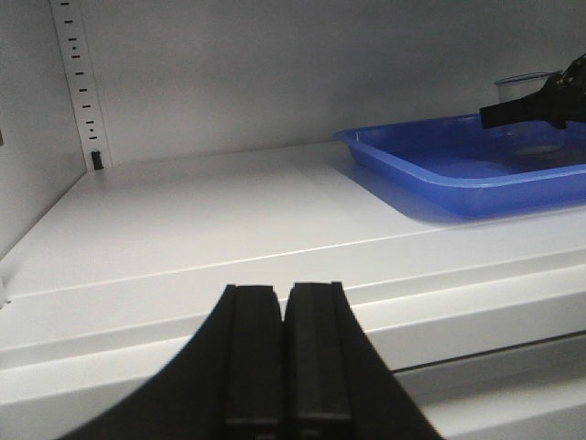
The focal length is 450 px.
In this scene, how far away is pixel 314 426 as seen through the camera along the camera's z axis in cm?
7.1

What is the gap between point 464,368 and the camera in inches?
8.96

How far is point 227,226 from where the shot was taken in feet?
1.121

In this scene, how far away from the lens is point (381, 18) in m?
0.614

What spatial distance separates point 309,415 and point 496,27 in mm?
708

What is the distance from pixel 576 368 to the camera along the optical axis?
24.7cm

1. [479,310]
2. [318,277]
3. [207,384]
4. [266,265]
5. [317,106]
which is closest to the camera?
[207,384]

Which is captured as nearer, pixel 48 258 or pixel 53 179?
pixel 48 258

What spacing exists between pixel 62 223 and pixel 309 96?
1.199 ft

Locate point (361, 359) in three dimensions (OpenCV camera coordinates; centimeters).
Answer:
(1.5, 3.0, 8.5)

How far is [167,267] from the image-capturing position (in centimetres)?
28.1

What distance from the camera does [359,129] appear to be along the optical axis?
523 mm

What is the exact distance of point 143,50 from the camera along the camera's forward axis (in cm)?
56.5

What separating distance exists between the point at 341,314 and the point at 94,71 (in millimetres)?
552

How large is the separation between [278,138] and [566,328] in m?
0.450

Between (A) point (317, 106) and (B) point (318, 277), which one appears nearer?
(B) point (318, 277)

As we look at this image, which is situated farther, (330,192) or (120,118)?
(120,118)

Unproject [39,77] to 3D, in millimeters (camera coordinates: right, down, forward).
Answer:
(-243, -123, 456)

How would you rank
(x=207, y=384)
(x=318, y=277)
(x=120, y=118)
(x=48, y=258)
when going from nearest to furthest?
(x=207, y=384) < (x=318, y=277) < (x=48, y=258) < (x=120, y=118)

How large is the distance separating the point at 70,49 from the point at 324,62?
0.318 meters

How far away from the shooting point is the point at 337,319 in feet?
0.324

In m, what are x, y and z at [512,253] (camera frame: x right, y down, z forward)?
(0.130, 0.030, 0.259)

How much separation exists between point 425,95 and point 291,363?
0.633 m
